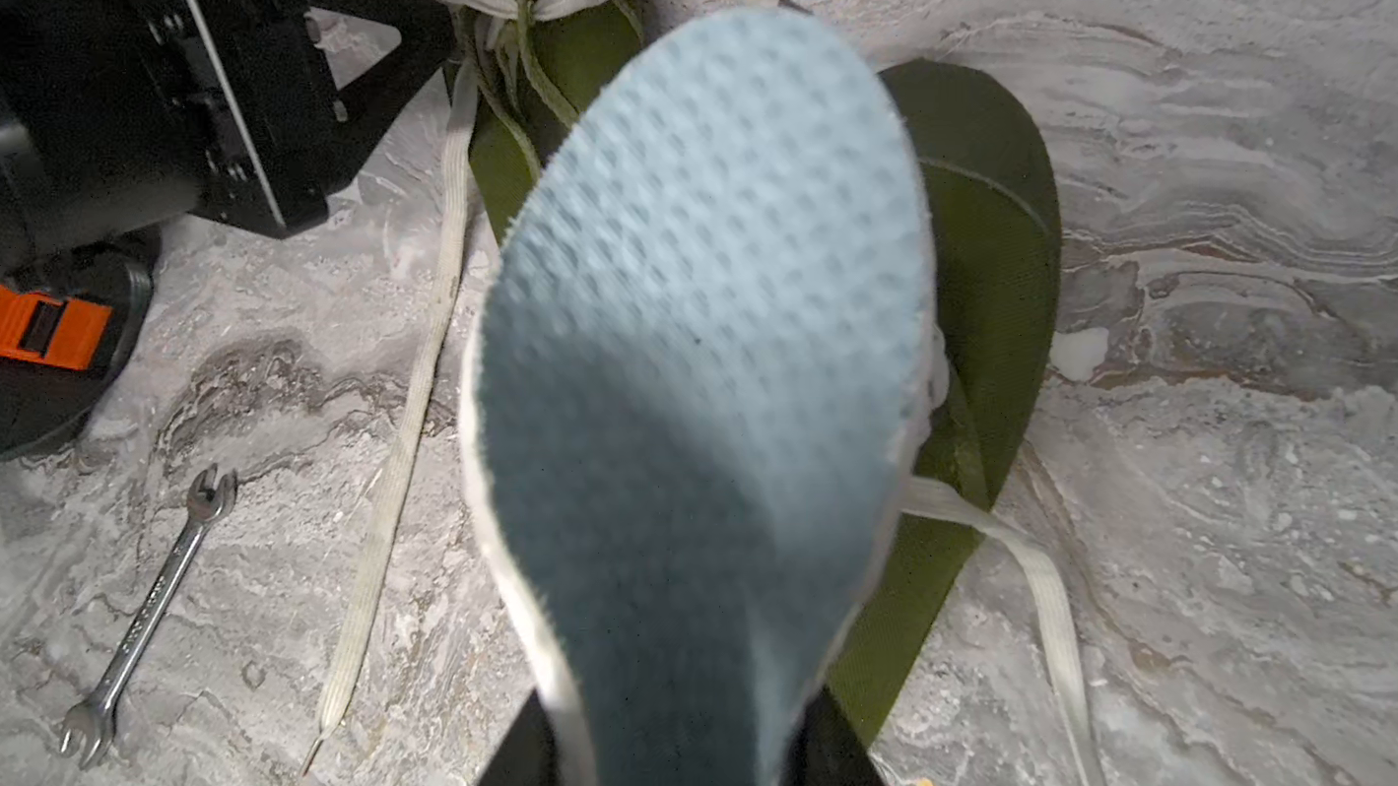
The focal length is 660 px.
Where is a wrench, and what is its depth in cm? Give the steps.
Location: (86, 729)
Opposite edges: (76, 750), (229, 471)
Apparent span = sqrt((229 - 76)^2 + (750 - 471)^2) = 318 px
Actual span ≈ 15.0 cm
Depth = focal length * actual span / apparent span = 660 * 15.0 / 318 = 31.1 cm
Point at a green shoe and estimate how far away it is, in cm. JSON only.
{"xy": [972, 129], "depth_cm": 21.0}
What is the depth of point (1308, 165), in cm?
21.9
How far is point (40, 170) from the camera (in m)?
0.177
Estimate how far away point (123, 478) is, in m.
0.361
